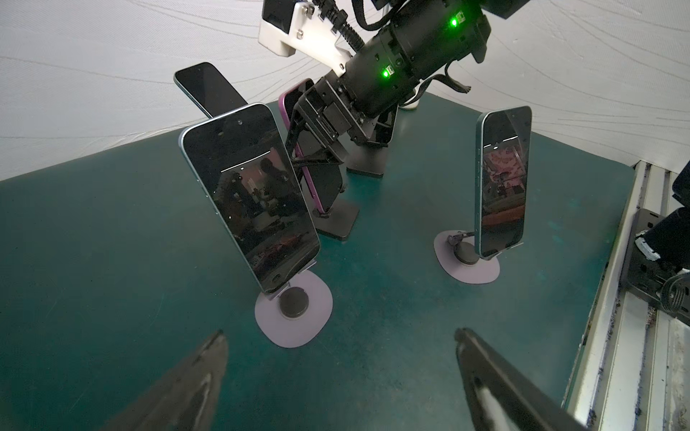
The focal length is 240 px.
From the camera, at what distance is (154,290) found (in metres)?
0.282

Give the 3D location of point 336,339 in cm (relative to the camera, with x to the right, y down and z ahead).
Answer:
(-0.5, 13.1, 25.4)

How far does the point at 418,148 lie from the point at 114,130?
2.033 feet

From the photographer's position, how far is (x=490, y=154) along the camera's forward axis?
240 mm

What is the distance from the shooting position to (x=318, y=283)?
11.61 inches

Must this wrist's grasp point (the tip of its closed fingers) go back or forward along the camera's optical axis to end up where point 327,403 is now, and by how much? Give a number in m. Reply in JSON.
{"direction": "forward", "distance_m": 0.123}

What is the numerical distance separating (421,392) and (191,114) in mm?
644

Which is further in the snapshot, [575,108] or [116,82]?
[575,108]

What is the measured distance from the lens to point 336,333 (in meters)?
0.258

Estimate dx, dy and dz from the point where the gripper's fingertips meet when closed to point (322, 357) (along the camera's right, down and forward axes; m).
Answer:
(-0.018, 0.091, 0.148)

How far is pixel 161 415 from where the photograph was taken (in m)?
0.061

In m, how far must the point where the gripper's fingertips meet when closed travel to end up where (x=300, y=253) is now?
0.147

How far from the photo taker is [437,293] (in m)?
0.294

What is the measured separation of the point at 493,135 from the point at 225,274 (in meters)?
0.333

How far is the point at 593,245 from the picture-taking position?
0.357m

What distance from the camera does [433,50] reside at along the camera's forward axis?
187mm

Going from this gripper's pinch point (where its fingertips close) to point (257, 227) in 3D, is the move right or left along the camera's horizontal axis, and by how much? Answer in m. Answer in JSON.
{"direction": "left", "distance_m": 0.068}

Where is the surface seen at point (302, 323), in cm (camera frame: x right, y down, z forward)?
(-4.1, 11.9, 26.2)

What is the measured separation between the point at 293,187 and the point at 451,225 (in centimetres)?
26.8

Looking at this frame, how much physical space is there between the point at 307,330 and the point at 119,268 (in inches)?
9.75

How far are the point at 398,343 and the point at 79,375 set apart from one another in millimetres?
304

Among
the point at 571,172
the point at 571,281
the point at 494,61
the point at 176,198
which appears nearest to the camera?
the point at 571,281

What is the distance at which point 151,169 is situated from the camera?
43.2cm

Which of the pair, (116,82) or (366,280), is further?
(116,82)

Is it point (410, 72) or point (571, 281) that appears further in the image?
point (571, 281)

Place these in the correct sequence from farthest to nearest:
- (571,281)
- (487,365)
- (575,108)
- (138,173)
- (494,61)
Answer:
(494,61), (575,108), (138,173), (571,281), (487,365)

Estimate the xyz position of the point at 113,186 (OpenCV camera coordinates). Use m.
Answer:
(-0.375, -0.030, 0.398)
